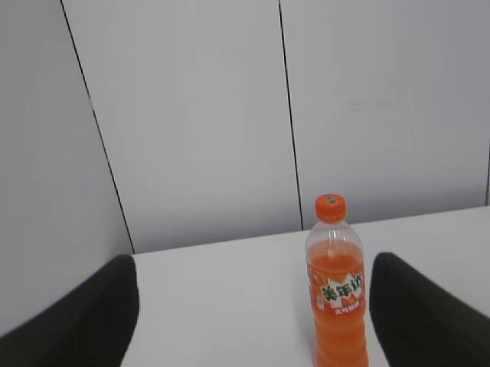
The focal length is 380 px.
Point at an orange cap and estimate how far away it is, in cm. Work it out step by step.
Location: (331, 206)
Opposite edges: (315, 208), (346, 208)
Size in the image = 346 - 315 = 31 px
Actual size ~ 3.0 cm
Depth = focal length * actual size / size in the image = 380 * 3.0 / 31 = 36.8 cm
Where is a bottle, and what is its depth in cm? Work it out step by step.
Location: (334, 248)
Opposite edges: (310, 283), (364, 279)
Size in the image = sqrt((364 - 310)**2 + (283 - 279)**2) = 54 px
Actual size ~ 5.6 cm
Depth = focal length * actual size / size in the image = 380 * 5.6 / 54 = 39.4 cm
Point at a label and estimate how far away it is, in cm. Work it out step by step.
Location: (338, 294)
Opposite edges: (309, 289), (364, 289)
Size in the image = 364 - 309 = 55 px
Actual size ~ 5.7 cm
Depth = focal length * actual size / size in the image = 380 * 5.7 / 55 = 39.4 cm
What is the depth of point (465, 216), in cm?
73.8
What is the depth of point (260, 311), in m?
0.57
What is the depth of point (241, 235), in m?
0.85
